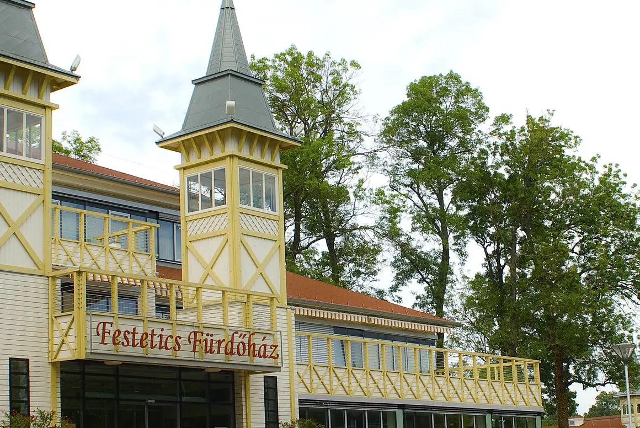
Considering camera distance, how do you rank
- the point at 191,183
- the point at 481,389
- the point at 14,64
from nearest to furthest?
the point at 14,64 → the point at 191,183 → the point at 481,389

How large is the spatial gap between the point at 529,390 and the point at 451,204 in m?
16.0

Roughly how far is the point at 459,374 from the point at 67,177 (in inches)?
622

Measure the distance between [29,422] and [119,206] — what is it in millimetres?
14095

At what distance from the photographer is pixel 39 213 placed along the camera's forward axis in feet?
82.8

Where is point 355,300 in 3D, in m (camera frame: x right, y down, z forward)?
(1.39, 3.36, 41.27)

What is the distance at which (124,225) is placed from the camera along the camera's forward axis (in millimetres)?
35579

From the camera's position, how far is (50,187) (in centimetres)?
2601

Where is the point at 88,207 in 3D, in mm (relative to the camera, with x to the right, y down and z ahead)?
(-7466, -201, 34929)

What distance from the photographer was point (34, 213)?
2512cm

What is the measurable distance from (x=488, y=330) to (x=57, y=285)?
31438 mm

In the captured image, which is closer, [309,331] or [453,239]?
[309,331]

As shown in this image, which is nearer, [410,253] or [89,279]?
[89,279]

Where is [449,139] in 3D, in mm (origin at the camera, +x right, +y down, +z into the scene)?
(7176, -4128, 58472)

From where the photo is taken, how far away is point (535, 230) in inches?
2164

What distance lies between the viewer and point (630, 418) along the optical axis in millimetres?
29506

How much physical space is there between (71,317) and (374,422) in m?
13.6

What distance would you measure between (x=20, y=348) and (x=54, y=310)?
1.29 meters

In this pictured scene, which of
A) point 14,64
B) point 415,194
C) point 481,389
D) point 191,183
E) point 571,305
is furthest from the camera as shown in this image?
point 415,194

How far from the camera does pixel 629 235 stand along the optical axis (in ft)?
173

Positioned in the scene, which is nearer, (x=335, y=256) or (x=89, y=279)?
(x=89, y=279)

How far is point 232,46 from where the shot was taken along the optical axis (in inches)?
1287

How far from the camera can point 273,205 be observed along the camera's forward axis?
3187cm
